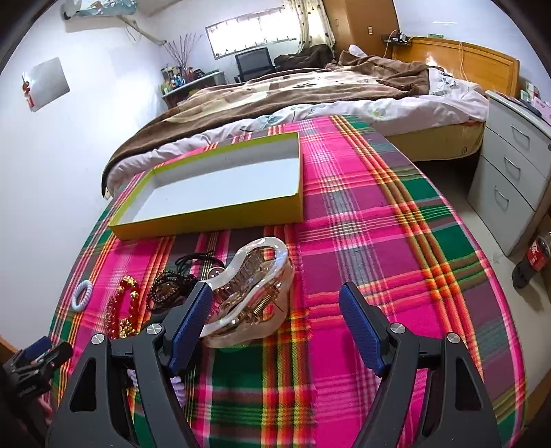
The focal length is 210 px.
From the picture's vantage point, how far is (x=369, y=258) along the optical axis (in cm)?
15.8

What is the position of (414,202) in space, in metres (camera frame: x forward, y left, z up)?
(0.183, -0.146, 0.030)

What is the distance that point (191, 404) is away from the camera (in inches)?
4.16

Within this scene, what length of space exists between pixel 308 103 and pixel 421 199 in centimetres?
63.5

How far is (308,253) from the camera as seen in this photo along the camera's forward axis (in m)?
0.177

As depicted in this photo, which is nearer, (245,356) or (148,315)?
(245,356)

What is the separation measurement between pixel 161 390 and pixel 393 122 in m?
0.800

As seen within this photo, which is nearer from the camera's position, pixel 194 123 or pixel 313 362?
pixel 313 362

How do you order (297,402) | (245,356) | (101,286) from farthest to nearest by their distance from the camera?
(101,286), (245,356), (297,402)

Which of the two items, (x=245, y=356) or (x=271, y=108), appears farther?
(x=271, y=108)

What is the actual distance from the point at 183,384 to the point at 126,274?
161 mm

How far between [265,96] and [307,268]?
1.001m

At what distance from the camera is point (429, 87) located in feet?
2.228

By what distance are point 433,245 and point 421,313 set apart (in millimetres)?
66

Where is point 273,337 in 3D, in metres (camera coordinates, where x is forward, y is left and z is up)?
(0.134, 0.000, -0.074)

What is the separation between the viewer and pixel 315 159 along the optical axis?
27.7 cm

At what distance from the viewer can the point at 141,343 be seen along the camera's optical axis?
60mm

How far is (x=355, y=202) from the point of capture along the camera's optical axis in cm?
20.4

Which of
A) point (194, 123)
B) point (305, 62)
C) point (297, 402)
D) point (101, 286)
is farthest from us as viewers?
point (305, 62)

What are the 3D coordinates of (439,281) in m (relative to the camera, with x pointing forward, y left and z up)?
(0.125, -0.130, -0.039)

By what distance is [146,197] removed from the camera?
0.327 m

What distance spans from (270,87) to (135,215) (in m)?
1.164

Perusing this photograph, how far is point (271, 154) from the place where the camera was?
0.298 m
